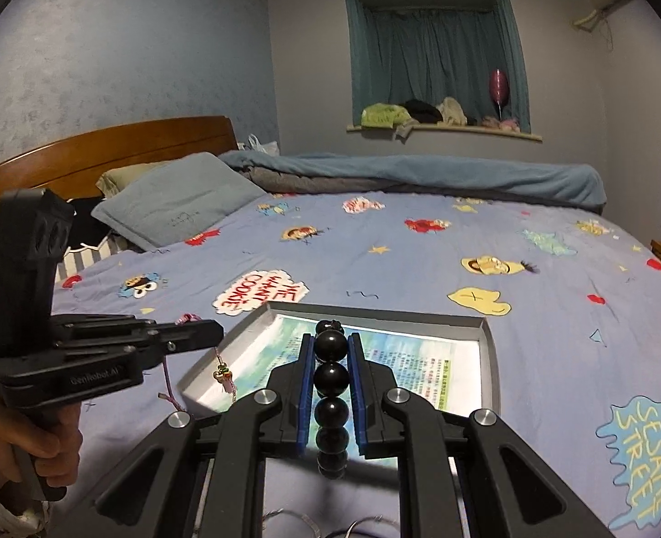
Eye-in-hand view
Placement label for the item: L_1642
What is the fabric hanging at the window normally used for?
It is a curtain, which is normally used to block light and provide privacy.

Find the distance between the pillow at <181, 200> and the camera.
0.91 m

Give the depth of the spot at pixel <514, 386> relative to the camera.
0.22 m

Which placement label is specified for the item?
L_1642

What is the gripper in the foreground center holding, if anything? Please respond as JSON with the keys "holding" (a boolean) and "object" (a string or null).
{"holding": true, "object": "string of dark round beads"}

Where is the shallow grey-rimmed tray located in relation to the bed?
The shallow grey-rimmed tray is on top of the bed.

